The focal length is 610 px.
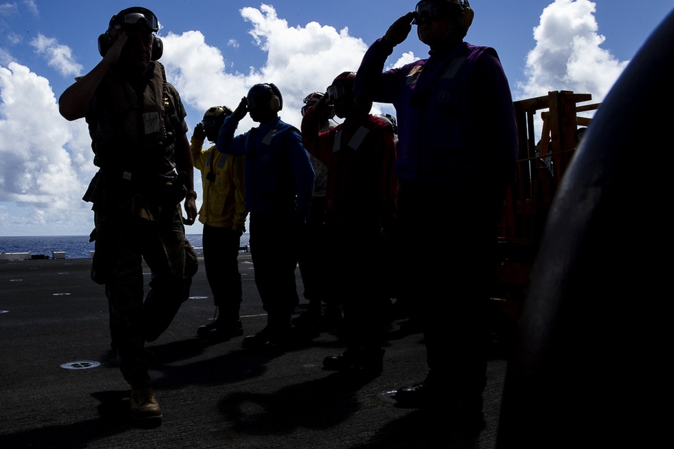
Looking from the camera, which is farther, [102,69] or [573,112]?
[573,112]

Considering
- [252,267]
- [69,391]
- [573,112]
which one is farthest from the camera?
[252,267]

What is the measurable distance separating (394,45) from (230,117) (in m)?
2.42

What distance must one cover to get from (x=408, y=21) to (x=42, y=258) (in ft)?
104

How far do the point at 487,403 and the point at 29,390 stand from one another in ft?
8.63

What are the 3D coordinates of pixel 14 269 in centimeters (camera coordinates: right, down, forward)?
(-1023, 144, 1938)

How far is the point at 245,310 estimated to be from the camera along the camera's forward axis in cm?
807

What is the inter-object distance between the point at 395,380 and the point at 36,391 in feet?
6.98

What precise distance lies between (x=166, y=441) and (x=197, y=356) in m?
2.09

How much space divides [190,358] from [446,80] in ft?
9.48

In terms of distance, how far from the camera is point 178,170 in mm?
3491

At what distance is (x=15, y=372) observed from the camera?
4.13 metres

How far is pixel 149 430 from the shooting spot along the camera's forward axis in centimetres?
283

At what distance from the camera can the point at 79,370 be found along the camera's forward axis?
164 inches

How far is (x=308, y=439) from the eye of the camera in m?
2.66

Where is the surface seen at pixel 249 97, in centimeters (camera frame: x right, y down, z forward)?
(-74, -108, 519)

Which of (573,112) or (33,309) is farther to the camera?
(33,309)

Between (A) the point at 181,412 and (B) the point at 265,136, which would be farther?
(B) the point at 265,136

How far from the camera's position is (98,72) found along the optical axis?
2946mm

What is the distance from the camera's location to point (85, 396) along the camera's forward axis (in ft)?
11.3

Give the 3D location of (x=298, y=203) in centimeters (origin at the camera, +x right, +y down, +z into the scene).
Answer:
(-31, -17, 489)

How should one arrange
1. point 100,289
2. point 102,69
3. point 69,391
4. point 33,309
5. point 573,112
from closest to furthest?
1. point 102,69
2. point 69,391
3. point 573,112
4. point 33,309
5. point 100,289

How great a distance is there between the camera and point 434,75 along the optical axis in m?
3.11
